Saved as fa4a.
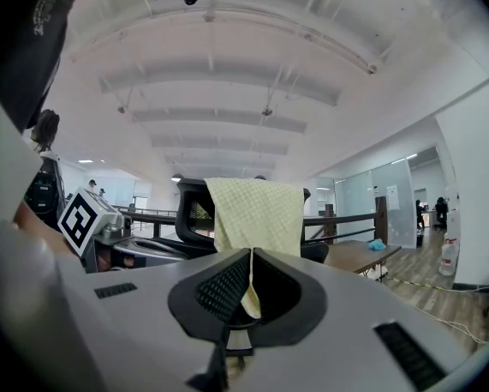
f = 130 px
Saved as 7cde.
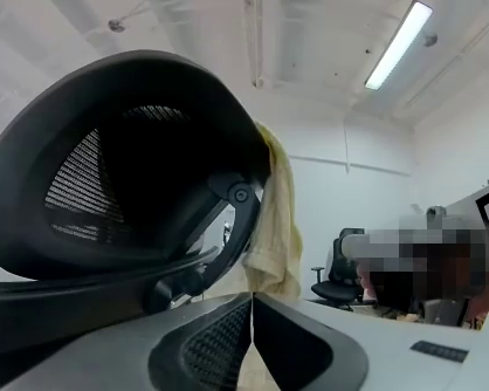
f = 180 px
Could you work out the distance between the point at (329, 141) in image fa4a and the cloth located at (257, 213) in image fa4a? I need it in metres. I get 3.54 m.
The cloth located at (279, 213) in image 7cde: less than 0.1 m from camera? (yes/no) No
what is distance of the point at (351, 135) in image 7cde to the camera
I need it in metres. Looks like 2.52 m.
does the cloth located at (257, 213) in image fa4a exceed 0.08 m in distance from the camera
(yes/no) Yes
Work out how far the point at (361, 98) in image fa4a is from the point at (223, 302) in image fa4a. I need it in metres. 3.25 m or so.
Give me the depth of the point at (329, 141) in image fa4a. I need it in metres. About 2.68 m.
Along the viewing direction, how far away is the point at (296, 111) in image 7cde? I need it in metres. It's roughly 2.66 m from the lens.
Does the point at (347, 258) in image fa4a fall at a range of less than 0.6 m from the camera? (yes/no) No
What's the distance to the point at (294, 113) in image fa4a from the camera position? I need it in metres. Close to 2.87 m.
